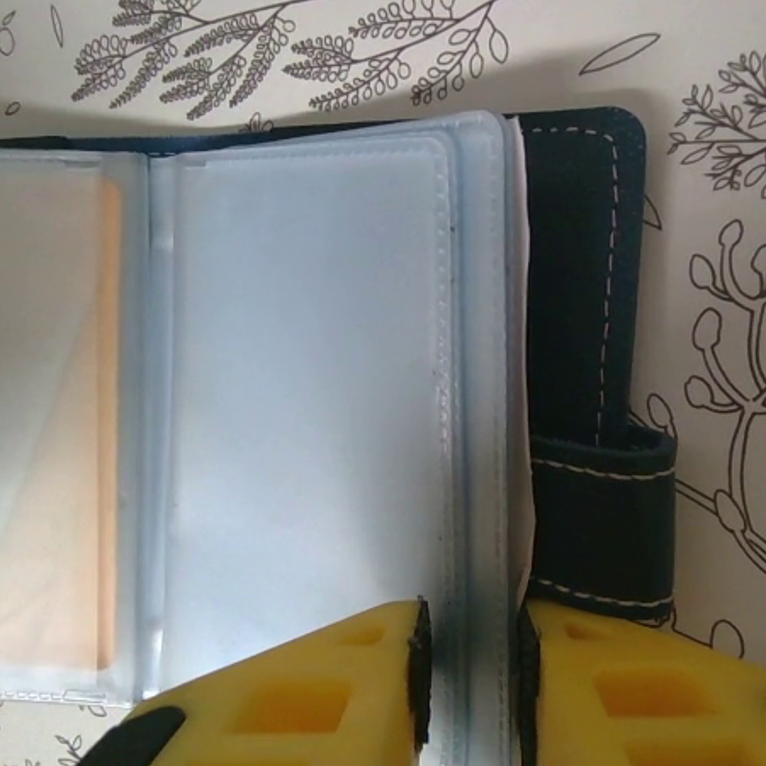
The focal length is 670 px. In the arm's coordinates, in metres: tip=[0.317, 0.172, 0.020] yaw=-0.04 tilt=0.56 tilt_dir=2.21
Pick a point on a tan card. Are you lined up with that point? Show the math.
Tan card: at (36, 430)
Going straight down, the gripper lands at: (473, 629)
Gap right in the picture ≈ -0.080 m
Gap up in the picture ≈ 0.028 m
Picture right, in the arm's axes = (cos(yaw), sin(yaw)) = (cos(-0.04), sin(-0.04)) = (0.999, -0.040)
Picture up, in the arm's axes = (-sin(yaw), cos(yaw)) = (0.040, 0.999)
Move = gap right * picture right + gap up * picture up = -0.080 * (0.999, -0.040) + 0.028 * (0.040, 0.999) = (-0.079, 0.031) m
Goal = tip + move = (0.317, 0.172) + (-0.079, 0.031) = (0.238, 0.203) m
Length of the move = sqrt((-0.079)^2 + 0.031^2) = 0.085 m
Lined up (within 0.02 m)? 0.085 >= 0.02, so no
